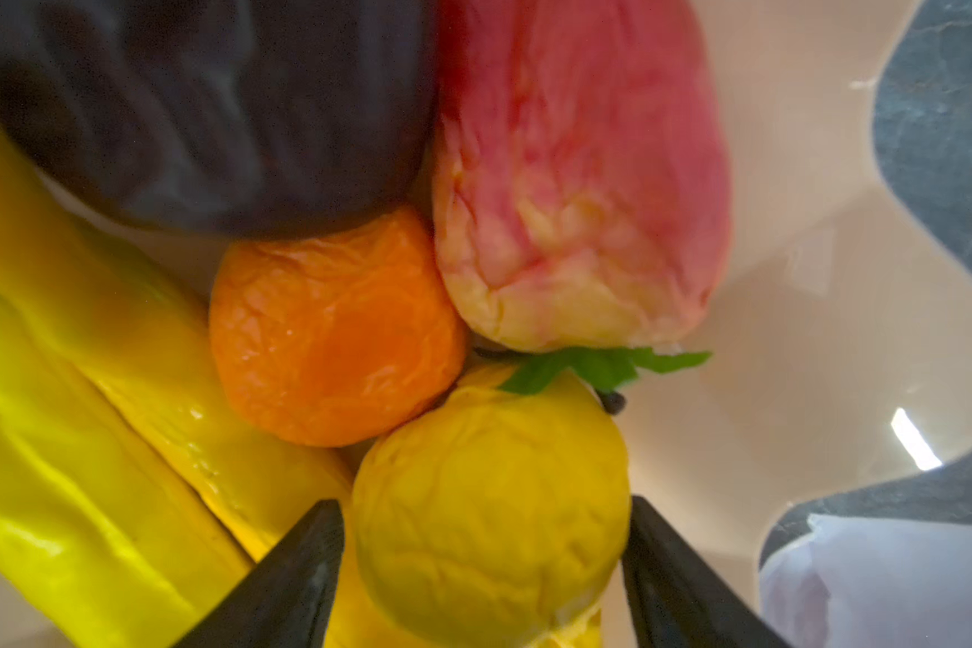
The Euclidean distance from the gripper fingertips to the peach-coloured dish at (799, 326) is 3.5 inches.
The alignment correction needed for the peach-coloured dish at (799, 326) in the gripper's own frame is 2.9 inches right and 1.8 inches up.
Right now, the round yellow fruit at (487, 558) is 1.3 inches from the gripper tips.
